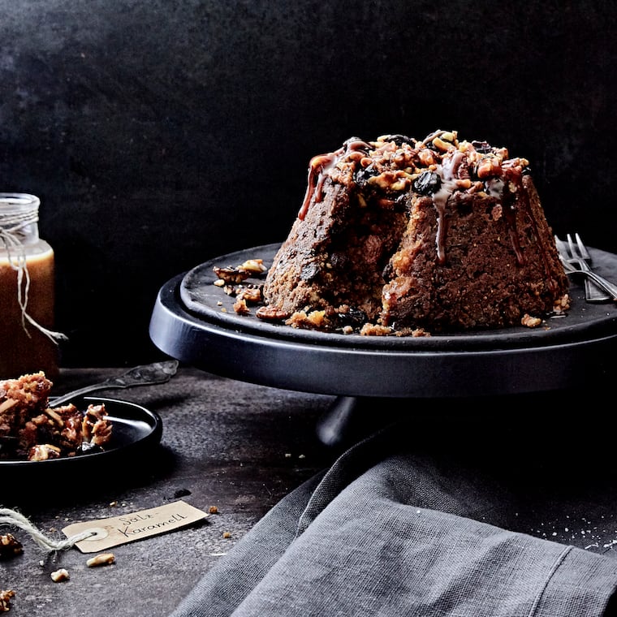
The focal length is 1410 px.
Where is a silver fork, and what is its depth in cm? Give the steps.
Position in the image: (585, 265)
Edges: (569, 234), (598, 301)
Span in pixels = √((598 - 569)² + (301 - 234)²) = 73 px
Real span ≈ 4.5 cm
Depth = focal length × real span / span in pixels = 1410 × 4.5 / 73 = 86.9 cm
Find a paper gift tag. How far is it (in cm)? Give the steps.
Position in the image: (134, 525)
Edges: (67, 537), (207, 514)
Span in pixels = √((207 - 67)² + (537 - 514)²) = 142 px
Real span ≈ 7.3 cm
Depth = focal length × real span / span in pixels = 1410 × 7.3 / 142 = 72.5 cm
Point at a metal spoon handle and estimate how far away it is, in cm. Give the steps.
Position in the image: (127, 379)
Edges: (50, 402), (177, 366)
Span in pixels = √((177 - 50)² + (402 - 366)²) = 132 px
Real span ≈ 8.8 cm
Depth = focal length × real span / span in pixels = 1410 × 8.8 / 132 = 94.0 cm
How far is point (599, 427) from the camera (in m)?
0.819
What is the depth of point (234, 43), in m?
0.988
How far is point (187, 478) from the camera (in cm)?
78.9
